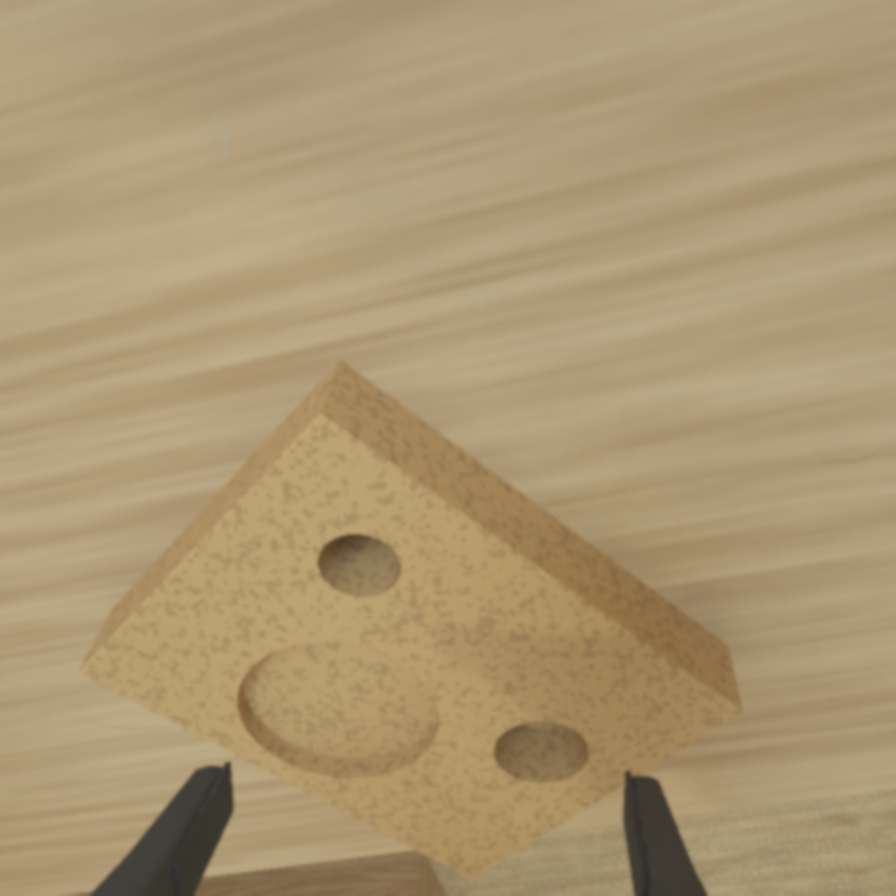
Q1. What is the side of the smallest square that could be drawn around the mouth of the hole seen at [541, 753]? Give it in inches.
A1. 0.7 inches.

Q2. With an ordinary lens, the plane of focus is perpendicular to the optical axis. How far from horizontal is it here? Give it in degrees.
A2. 35 deg.

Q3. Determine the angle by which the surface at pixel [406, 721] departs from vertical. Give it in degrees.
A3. 90 deg.

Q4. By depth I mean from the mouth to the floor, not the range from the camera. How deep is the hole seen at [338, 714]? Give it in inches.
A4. 0.2 inches.

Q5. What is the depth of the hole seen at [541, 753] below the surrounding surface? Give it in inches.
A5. 0.5 inches.

